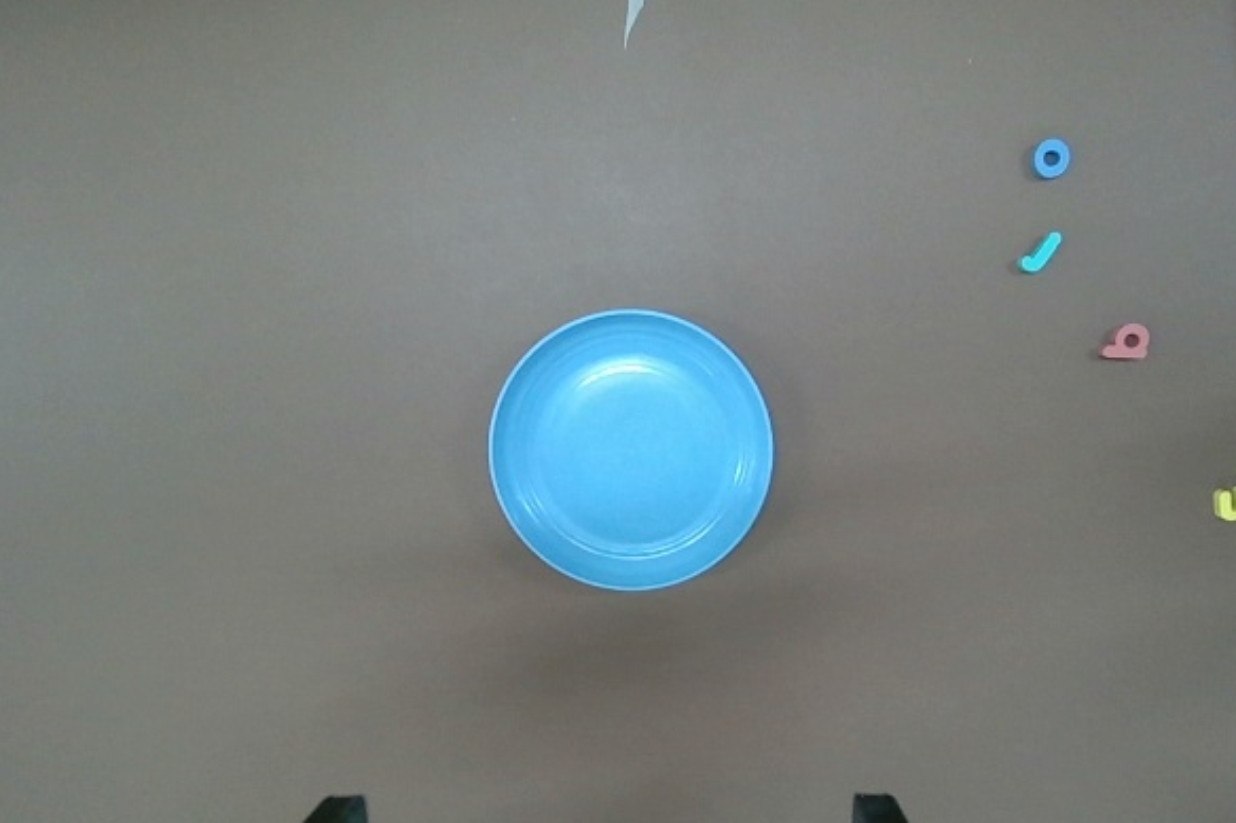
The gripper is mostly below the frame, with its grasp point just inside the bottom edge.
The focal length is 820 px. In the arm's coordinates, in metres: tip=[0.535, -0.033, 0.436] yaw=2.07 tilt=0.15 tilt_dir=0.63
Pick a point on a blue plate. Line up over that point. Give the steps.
Blue plate: pixel (631, 451)
Going straight down, the gripper lands at: (638, 449)
Gap right in the image ~ -0.005 m
Gap up in the image ~ -0.001 m
Image right, in the arm's axes = (cos(yaw), sin(yaw)) = (cos(2.07), sin(2.07)) = (-0.479, 0.878)
Image up, in the arm's axes = (-sin(yaw), cos(yaw)) = (-0.878, -0.479)
Move = gap right * image right + gap up * image up = -0.005 * (-0.479, 0.878) + (-0.001) * (-0.878, -0.479) = (0.003, -0.004) m
Goal = tip + move = (0.535, -0.033) + (0.003, -0.004) = (0.538, -0.037) m
Distance to move = sqrt(0.003**2 + (-0.004)**2) = 0.005 m
Lined up before moving (within 0.02 m)? 0.005 < 0.02, so yes
